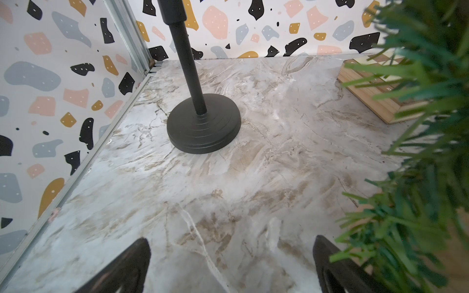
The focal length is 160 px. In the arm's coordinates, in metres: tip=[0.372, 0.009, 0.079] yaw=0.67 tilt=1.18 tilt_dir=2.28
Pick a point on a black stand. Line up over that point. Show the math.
Black stand: at (202, 124)
Spot straight below the gripper: (238, 265)
Error right in the image ≈ -0.047 m
Error up in the image ≈ 0.161 m
Image right, in the arm's axes = (cos(yaw), sin(yaw)) = (cos(0.67), sin(0.67)) = (0.784, 0.621)
Image up, in the arm's axes = (-sin(yaw), cos(yaw)) = (-0.621, 0.784)
Move = error right × image right + error up × image up = -0.047 × (0.784, 0.621) + 0.161 × (-0.621, 0.784) = (-0.137, 0.097) m
Target = tip + move = (0.372, 0.009) + (-0.137, 0.097) = (0.235, 0.106) m
Distance to move = √((-0.137)² + 0.097²) = 0.168 m
Lined up to begin with (within 0.02 m)? 0.168 ≥ 0.02, so no
